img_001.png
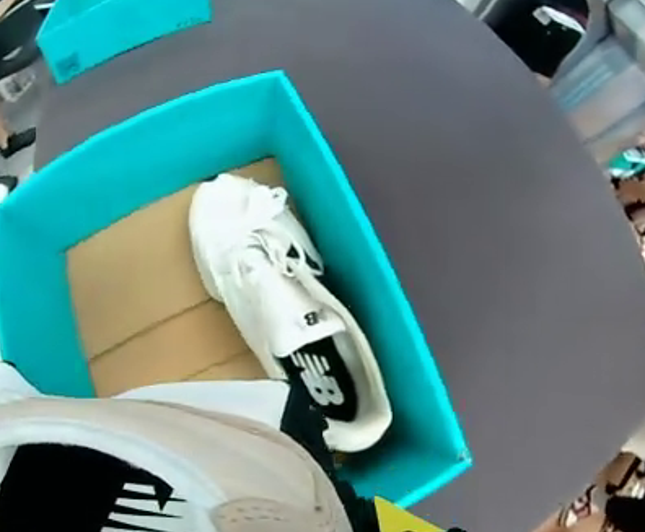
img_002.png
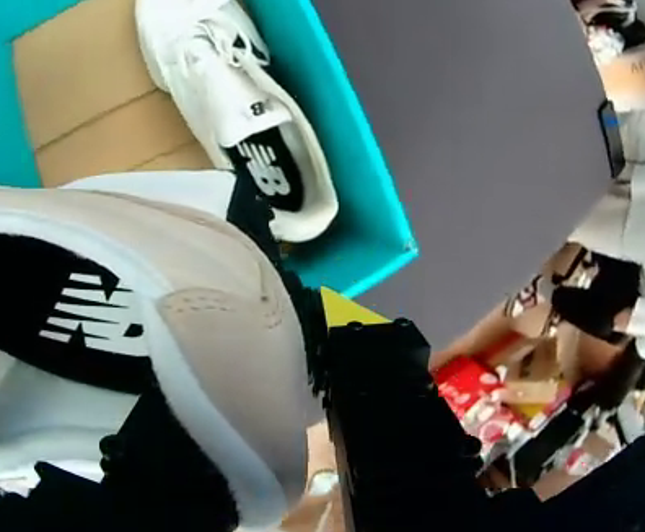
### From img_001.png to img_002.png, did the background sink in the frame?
No

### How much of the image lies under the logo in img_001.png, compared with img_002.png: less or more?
Less

